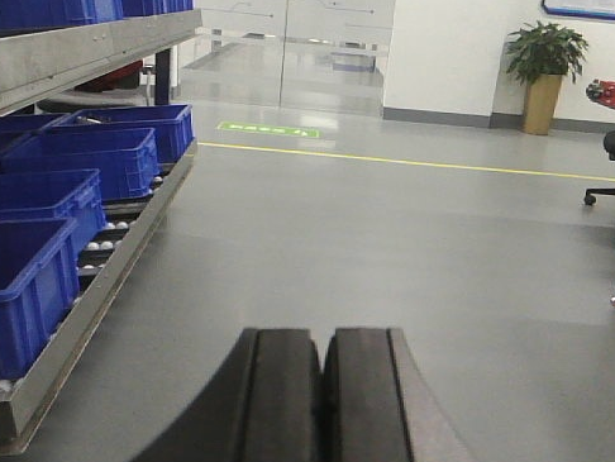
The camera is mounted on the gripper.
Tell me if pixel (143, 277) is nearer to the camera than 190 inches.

yes

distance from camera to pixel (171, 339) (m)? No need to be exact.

roughly 1.88 metres

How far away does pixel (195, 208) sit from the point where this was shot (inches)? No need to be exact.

roughly 116 inches

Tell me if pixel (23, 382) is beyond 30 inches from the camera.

yes

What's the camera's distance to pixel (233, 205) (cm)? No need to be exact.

roughly 301 centimetres

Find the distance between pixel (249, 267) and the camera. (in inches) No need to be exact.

roughly 94 inches

